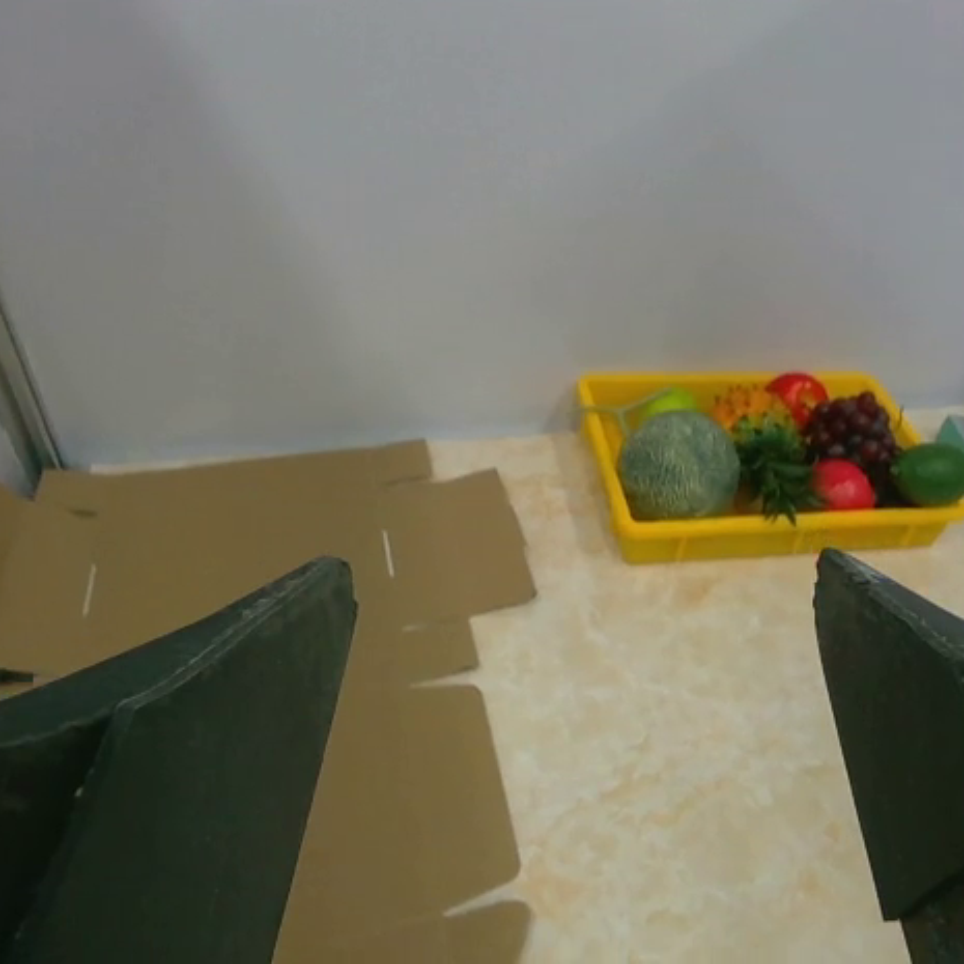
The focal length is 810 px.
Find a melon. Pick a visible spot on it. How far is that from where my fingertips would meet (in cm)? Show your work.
Where the fingertips would meet: at (579, 572), depth ≈ 14.9 cm
Melon: at (676, 461), depth ≈ 75.6 cm
Ahead = object depth − fingertip depth = 75.6 − 14.9 = 60.7 cm
Right of the fingertips ≈ 9.4 cm
Down from the fingertips ≈ -2.5 cm
Straight-line distance = √(ahead² + right² + down²) = √(60.7² + 9.4² + (-2.5)²) = 61.5 cm
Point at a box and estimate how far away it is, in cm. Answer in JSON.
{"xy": [888, 527], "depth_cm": 81.7}
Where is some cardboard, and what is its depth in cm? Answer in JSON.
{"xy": [46, 585], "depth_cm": 69.2}
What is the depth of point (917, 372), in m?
1.045
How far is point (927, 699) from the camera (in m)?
0.098
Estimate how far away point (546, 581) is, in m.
0.769
